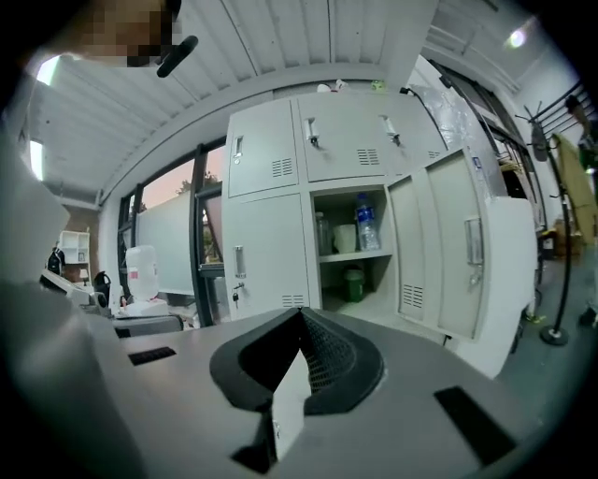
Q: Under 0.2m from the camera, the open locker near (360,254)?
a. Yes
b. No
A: b
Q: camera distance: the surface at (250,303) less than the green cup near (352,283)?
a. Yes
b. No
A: a
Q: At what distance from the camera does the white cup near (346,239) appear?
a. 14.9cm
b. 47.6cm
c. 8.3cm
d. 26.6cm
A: b
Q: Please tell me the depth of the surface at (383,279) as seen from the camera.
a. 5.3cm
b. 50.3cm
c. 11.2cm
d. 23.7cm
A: b
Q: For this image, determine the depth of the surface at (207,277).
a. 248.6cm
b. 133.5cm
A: b
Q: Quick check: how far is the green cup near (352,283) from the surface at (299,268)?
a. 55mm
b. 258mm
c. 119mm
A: b
